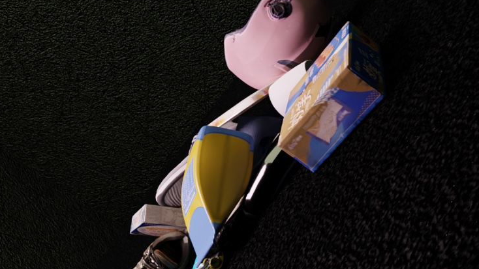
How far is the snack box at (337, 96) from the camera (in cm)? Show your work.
Edges: (377, 45), (286, 153)
True span parallel to the image plane ≈ 20.8 cm
Span in the image = √((377 − 286)² + (153 − 45)²) = 141 px
Focal length ≈ 600 px
Distance from the camera = focal length × true span / span in the image = 600 × 20.8 / 141 = 88.5 cm
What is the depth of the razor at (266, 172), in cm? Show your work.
Edges: (284, 152), (245, 215)
True span parallel to the image plane ≈ 11.7 cm
Span in the image = √((284 − 245)² + (215 − 152)²) = 74 px
Distance from the camera = focal length × true span / span in the image = 600 × 11.7 / 74 = 94.9 cm
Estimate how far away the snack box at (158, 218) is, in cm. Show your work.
Edges: (131, 220), (185, 226)
True span parallel to the image plane ≈ 11.7 cm
Span in the image = √((185 − 131)² + (226 − 220)²) = 54 px
Distance from the camera = focal length × true span / span in the image = 600 × 11.7 / 54 = 130.0 cm
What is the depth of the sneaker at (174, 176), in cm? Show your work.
Edges: (221, 124), (161, 205)
True span parallel to the image plane ≈ 21.6 cm
Span in the image = √((221 − 161)² + (205 − 124)²) = 101 px
Distance from the camera = focal length × true span / span in the image = 600 × 21.6 / 101 = 128.3 cm
